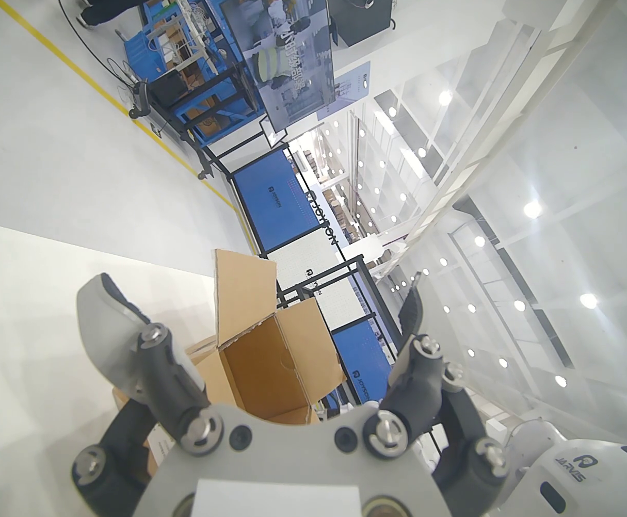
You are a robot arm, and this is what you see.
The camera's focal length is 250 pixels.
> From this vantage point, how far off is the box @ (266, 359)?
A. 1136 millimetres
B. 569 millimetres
B
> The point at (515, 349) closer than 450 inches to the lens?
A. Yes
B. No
A
